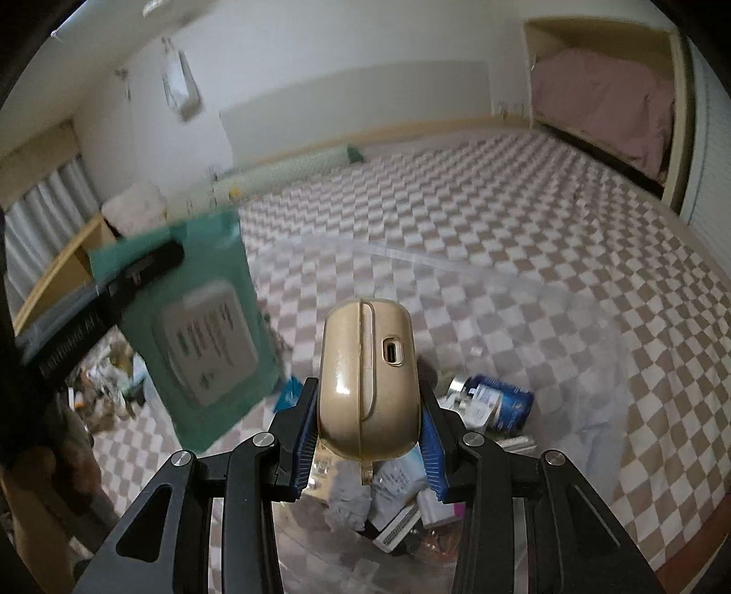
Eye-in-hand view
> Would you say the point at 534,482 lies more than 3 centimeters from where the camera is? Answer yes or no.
yes
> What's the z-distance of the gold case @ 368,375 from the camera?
10.3 centimeters
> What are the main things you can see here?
Gold case, clear bin of assorted items, green packet, grippers, checkered floor
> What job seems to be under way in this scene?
Sorting or picking items at a clear bin
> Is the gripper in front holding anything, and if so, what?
Yes, it's holding a shiny, rounded gold case between its two fingers.
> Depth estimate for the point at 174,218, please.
101.8 centimeters
